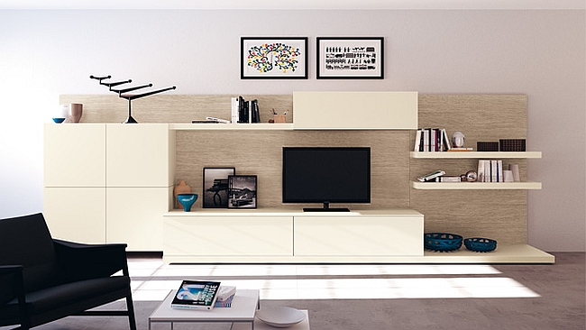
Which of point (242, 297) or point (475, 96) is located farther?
point (475, 96)

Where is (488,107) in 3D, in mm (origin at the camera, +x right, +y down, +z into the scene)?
(2039, -598, 5949)

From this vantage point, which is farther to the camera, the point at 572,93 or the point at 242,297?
the point at 572,93

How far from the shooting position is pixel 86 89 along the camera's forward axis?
6.00 meters

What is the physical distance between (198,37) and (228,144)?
46.2 inches

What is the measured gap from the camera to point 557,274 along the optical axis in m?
4.99

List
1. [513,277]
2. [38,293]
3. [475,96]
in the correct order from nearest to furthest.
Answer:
[38,293] → [513,277] → [475,96]

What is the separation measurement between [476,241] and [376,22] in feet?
8.13

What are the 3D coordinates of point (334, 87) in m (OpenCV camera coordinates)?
(0.44, -0.81, 6.01)

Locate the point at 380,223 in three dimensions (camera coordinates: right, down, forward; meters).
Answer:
(0.84, 0.55, 5.42)

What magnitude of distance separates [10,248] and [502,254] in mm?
4233

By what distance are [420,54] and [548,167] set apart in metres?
1.80

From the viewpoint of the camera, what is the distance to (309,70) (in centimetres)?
602

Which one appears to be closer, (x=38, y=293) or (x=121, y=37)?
(x=38, y=293)

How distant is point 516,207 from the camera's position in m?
5.99

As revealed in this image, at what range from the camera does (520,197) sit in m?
5.98

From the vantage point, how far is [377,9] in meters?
5.98

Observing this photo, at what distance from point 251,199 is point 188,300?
9.67 ft

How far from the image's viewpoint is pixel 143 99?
19.6 ft

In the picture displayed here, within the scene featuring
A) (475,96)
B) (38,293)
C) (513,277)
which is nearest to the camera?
(38,293)

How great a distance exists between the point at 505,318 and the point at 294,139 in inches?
116

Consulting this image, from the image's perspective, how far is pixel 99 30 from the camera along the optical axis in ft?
19.7

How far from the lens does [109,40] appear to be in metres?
5.99
